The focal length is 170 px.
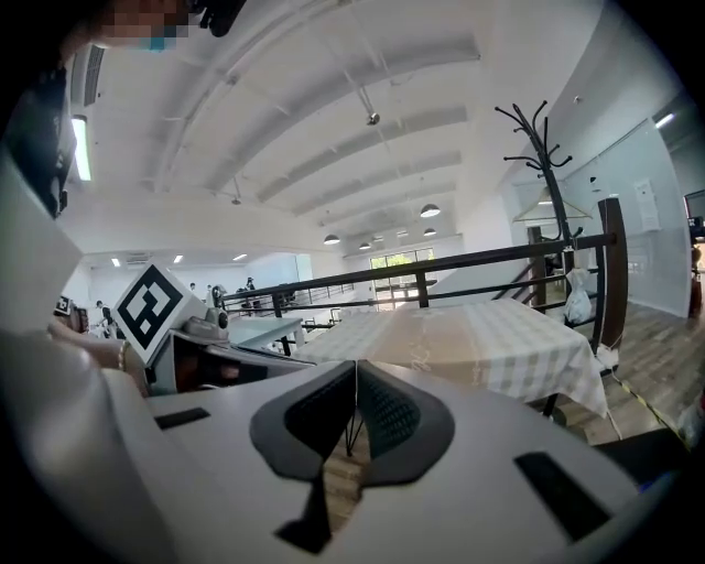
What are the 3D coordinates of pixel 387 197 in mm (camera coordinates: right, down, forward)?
(841, -2191, 4053)

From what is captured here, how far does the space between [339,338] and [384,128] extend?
3166 mm

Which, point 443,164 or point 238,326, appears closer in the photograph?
point 238,326

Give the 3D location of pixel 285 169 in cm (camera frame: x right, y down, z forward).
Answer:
(-134.5, -218.1, 273.9)

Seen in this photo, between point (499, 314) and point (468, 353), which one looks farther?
point (499, 314)

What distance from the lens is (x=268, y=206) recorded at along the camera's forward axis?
372.2cm

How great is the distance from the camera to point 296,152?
7.978 ft

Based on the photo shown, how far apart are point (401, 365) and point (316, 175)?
3.709 m

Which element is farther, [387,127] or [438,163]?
[438,163]

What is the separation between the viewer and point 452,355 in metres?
0.402

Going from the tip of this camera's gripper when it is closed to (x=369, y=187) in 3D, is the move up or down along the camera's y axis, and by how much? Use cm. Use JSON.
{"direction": "up", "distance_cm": 219.3}

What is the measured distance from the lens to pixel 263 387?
63 mm

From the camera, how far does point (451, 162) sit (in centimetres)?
286.7

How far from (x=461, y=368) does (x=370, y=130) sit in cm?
327.0

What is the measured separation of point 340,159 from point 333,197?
1111mm

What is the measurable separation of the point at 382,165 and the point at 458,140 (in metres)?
1.604

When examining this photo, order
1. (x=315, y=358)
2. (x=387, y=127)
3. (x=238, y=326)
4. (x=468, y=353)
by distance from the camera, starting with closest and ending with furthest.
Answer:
1. (x=468, y=353)
2. (x=315, y=358)
3. (x=238, y=326)
4. (x=387, y=127)

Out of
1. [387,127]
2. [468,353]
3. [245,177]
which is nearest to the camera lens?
[468,353]

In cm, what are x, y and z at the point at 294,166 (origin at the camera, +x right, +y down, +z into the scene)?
(-116.6, -221.0, 274.0)

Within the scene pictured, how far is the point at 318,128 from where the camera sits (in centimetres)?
203.5

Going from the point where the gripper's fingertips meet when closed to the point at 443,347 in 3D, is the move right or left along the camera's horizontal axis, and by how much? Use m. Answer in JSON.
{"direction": "right", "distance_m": 0.276}

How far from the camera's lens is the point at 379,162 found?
2.902 meters

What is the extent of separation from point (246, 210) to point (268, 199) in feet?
2.127

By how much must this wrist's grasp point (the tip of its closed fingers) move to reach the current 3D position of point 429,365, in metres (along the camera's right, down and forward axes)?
(0.205, 0.172, 0.291)

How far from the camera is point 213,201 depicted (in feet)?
9.334

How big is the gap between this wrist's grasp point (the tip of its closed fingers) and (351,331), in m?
0.672

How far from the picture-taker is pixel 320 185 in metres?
3.371
